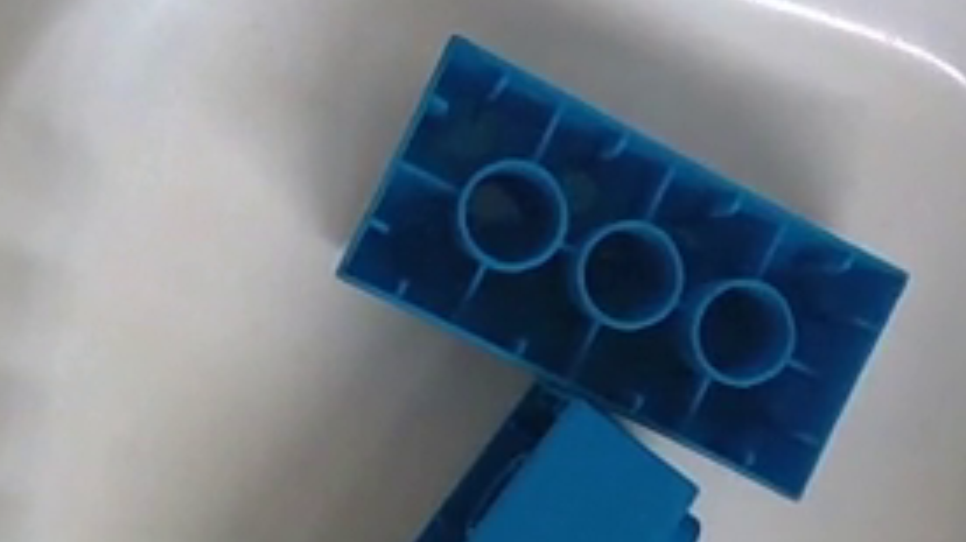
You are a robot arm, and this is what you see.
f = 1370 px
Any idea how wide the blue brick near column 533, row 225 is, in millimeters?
32 mm

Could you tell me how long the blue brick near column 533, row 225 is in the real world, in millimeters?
64 mm

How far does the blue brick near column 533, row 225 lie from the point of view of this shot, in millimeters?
166 mm

